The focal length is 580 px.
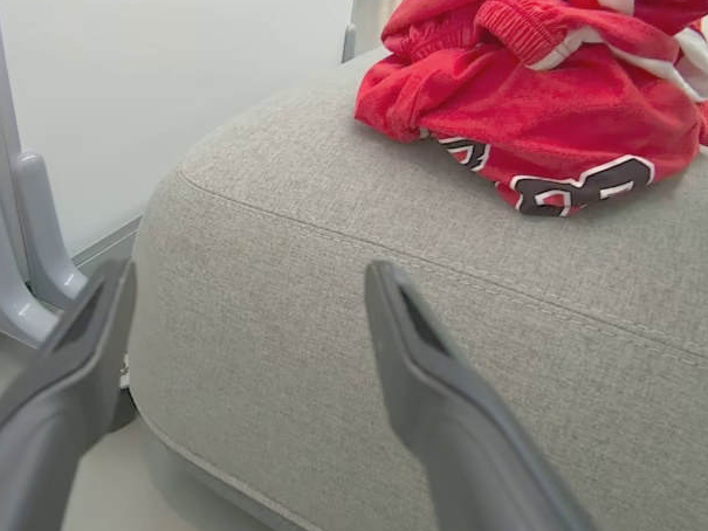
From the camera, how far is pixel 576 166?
30.9 centimetres

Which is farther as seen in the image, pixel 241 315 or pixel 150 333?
pixel 150 333

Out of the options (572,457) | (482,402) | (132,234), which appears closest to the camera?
(482,402)

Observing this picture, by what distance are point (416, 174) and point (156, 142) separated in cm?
53.3

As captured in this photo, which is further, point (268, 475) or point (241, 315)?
point (268, 475)

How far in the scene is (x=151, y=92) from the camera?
2.379ft

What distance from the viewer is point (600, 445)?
11.13 inches

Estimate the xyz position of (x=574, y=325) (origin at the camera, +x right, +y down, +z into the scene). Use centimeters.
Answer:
(9.9, 2.7, 28.9)

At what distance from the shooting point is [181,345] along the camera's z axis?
1.231 ft

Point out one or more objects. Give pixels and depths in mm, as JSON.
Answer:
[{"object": "red clothing", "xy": [536, 77], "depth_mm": 304}, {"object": "grey seat", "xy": [653, 335], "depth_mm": 284}]

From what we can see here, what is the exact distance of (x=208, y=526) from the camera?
0.499 meters

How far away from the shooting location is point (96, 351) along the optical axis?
7.7cm

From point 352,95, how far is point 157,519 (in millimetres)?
399

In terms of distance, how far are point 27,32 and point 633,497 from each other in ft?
1.989

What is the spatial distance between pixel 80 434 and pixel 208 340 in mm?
291

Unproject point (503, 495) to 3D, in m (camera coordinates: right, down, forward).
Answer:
(0.016, 0.025, 0.068)

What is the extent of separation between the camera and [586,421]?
0.283m

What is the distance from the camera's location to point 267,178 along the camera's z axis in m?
0.354
